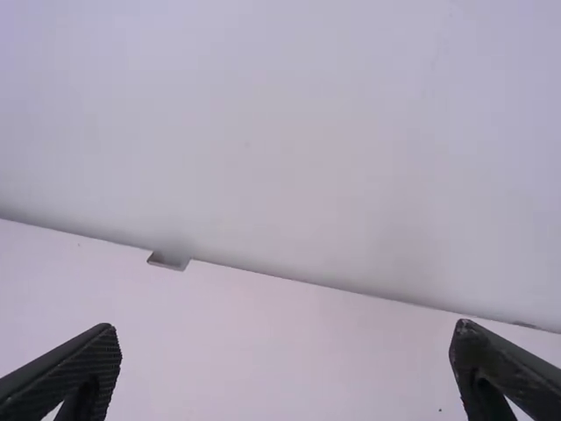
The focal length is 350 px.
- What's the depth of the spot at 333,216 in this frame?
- Approx. 51.1 centimetres
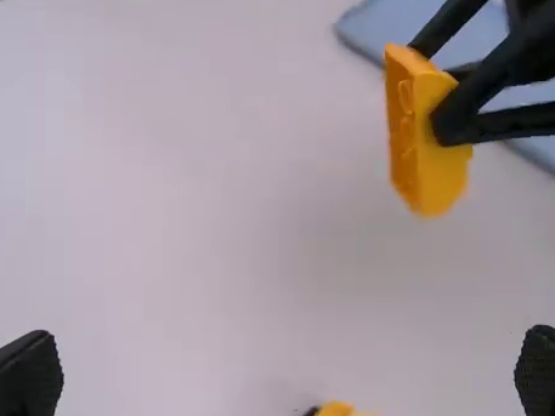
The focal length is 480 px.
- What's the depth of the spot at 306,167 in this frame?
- Approx. 36.9 centimetres
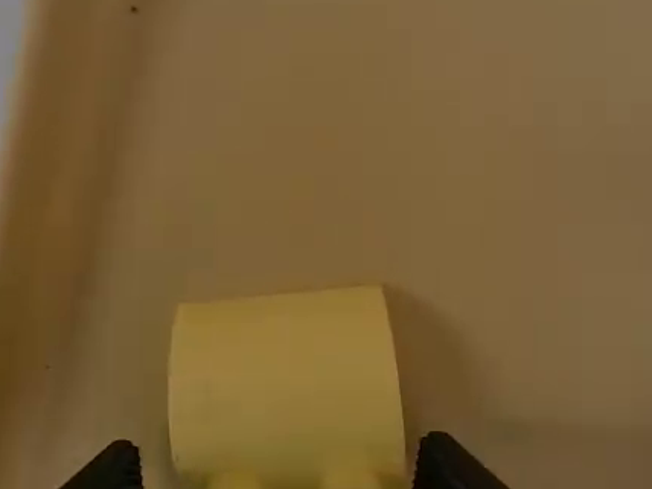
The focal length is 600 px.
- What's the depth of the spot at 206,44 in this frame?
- Approx. 8.7 centimetres
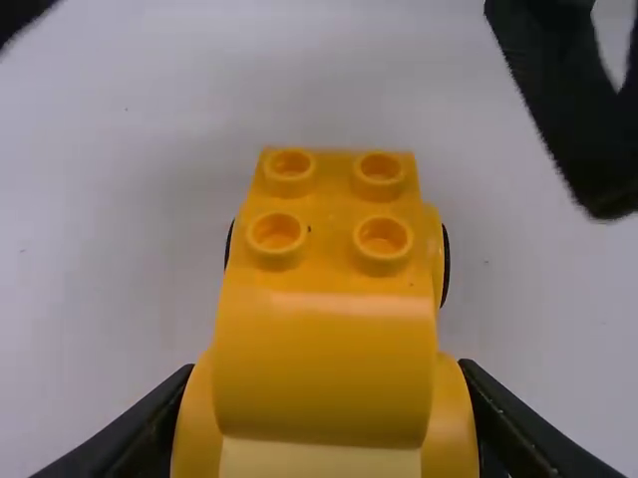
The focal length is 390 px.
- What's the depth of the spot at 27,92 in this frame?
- Approx. 21.3 centimetres
